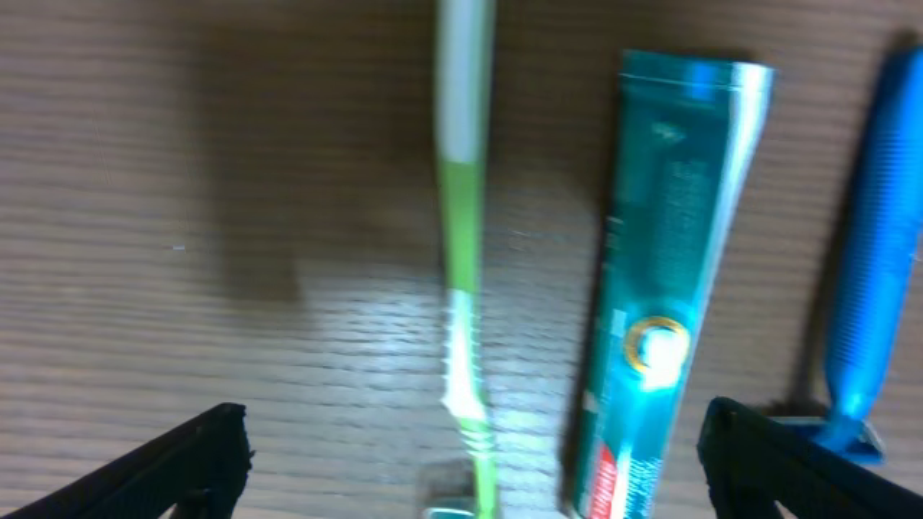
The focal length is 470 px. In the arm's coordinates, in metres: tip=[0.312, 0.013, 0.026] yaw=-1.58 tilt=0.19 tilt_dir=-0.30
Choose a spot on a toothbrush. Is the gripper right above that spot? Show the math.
Toothbrush: pixel (462, 289)
Going straight down, the gripper lands at: (454, 352)
Error right in the picture ≈ 0.002 m
Error up in the picture ≈ 0.019 m
Picture right, in the arm's axes = (cos(yaw), sin(yaw)) = (cos(-1.58), sin(-1.58)) = (-0.009, -1.000)
Picture up, in the arm's axes = (-sin(yaw), cos(yaw)) = (1.000, -0.009)
Move = error right × picture right + error up × picture up = 0.002 × (-0.009, -1.000) + 0.019 × (1.000, -0.009) = (0.019, -0.002) m
New position = tip + move = (0.312, 0.013) + (0.019, -0.002) = (0.331, 0.011) m
Length of the move = √(0.019² + (-0.002)²) = 0.019 m
Lined up (within 0.02 m)? 0.019 < 0.02, so yes
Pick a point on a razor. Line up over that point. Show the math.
Razor: pixel (873, 260)
Going straight down, the gripper lands at: (454, 352)
Error right in the picture ≈ 0.107 m
Error up in the picture ≈ 0.027 m
Picture right, in the arm's axes = (cos(yaw), sin(yaw)) = (cos(-1.58), sin(-1.58)) = (-0.009, -1.000)
Picture up, in the arm's axes = (-sin(yaw), cos(yaw)) = (1.000, -0.009)
Move = error right × picture right + error up × picture up = 0.107 × (-0.009, -1.000) + 0.027 × (1.000, -0.009) = (0.026, -0.107) m
New position = tip + move = (0.312, 0.013) + (0.026, -0.107) = (0.338, -0.094) m
Length of the move = √(0.026² + (-0.107)²) = 0.110 m
Lined up before the move (within 0.02 m)? 0.110 ≥ 0.02, so no
